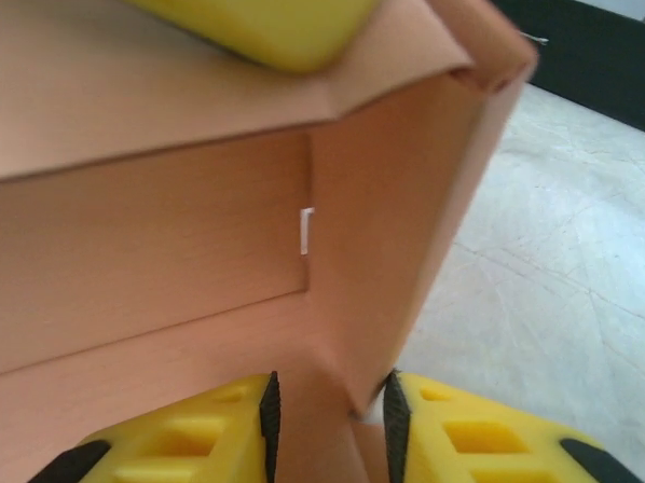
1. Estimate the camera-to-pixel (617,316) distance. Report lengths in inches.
5.1 inches
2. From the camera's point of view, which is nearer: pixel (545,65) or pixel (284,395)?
pixel (284,395)
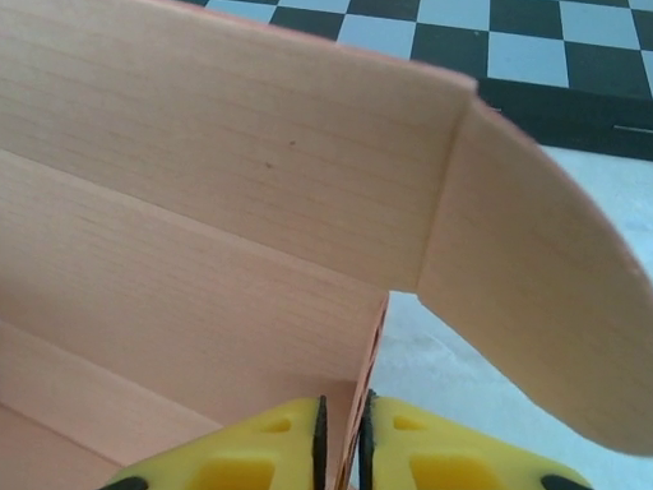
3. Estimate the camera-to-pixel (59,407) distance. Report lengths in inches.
7.3 inches
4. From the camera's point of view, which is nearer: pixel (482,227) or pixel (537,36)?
pixel (482,227)
